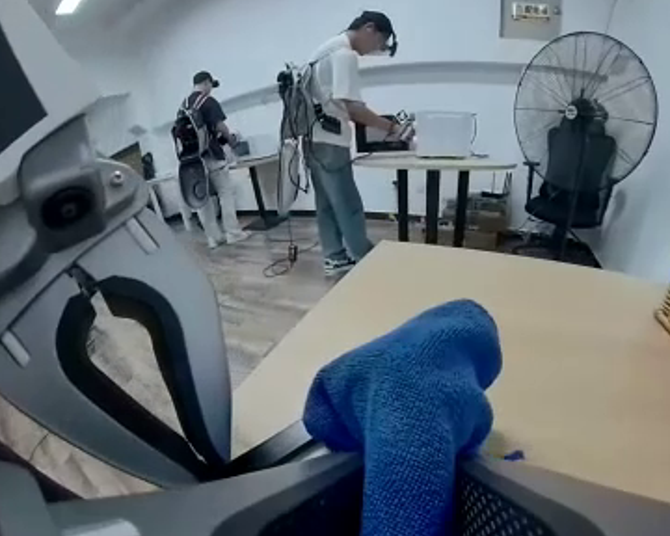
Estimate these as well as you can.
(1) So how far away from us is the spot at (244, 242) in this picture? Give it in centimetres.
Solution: About 296.2cm.
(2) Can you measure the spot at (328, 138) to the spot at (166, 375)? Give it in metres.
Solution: About 1.542m.
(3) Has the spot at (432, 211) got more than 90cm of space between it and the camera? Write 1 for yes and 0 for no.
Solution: 1
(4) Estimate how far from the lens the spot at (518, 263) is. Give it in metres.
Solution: Looks like 0.278m.
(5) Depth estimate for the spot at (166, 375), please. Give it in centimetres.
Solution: About 11.6cm from the camera.
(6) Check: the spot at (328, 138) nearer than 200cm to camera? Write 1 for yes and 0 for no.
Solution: 1
